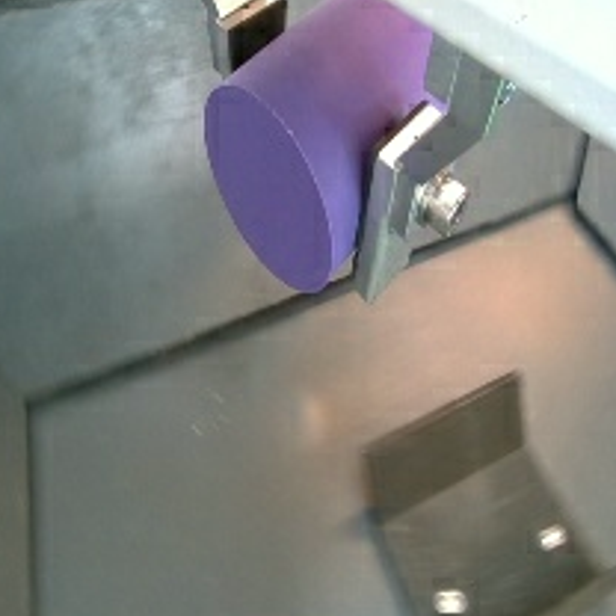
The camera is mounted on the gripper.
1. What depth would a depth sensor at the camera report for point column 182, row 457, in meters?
0.31 m
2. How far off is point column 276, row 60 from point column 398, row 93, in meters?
0.03 m
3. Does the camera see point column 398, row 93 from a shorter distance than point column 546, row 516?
Yep
